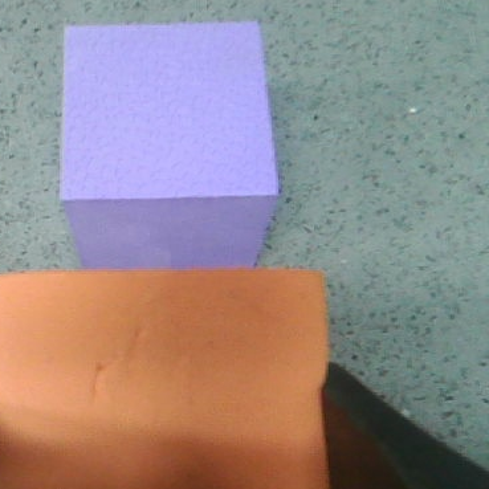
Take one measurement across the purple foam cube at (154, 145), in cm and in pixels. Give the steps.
Actual span ≈ 5.9 cm
Opposite edges: (62, 145), (272, 145)
Apparent span = 272 - 62 = 210 px
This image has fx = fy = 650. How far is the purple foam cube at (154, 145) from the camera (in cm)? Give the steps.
Depth = focal length * actual span / apparent span = 650 * 5.9 / 210 = 18.3 cm
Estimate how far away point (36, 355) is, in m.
0.102
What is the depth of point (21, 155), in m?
0.251
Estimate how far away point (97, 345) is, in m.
0.103
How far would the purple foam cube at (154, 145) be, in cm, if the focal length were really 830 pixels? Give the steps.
Depth = focal length * actual span / apparent span = 830 * 5.9 / 210 = 23.3 cm
